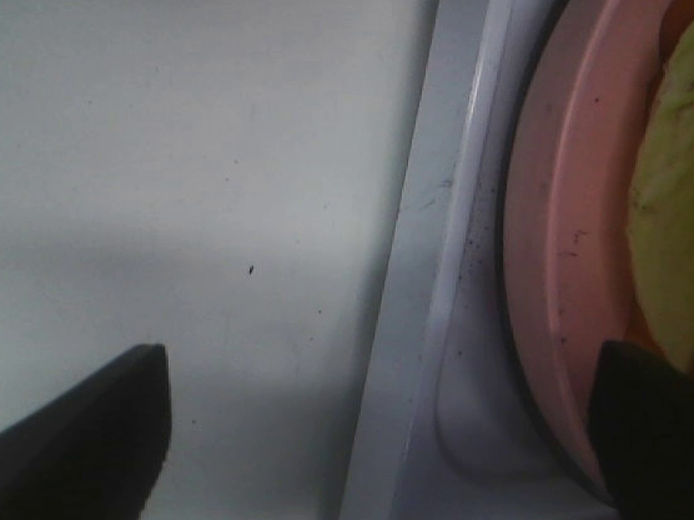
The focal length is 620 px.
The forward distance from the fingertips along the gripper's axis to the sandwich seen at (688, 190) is 8 centimeters.
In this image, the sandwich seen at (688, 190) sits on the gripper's right.
